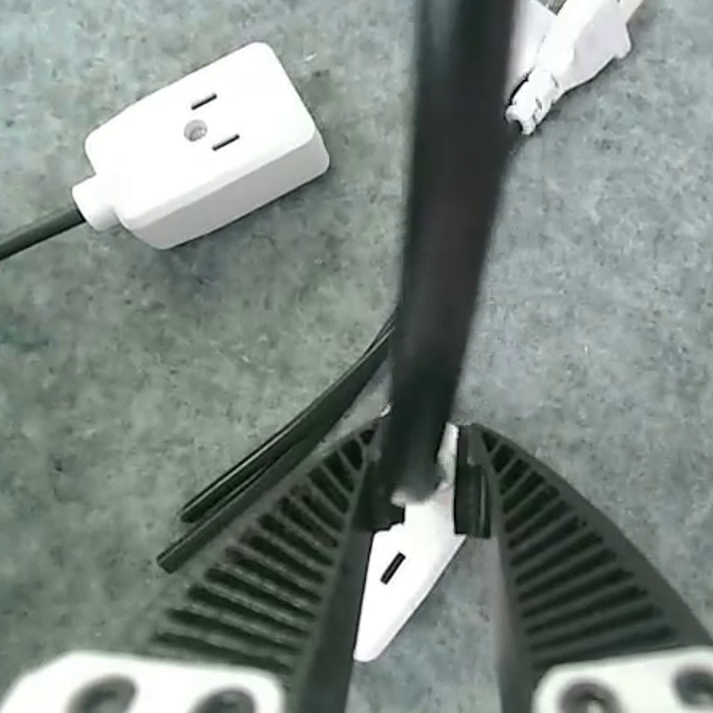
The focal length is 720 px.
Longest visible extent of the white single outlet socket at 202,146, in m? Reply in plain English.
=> Maybe 0.055 metres.
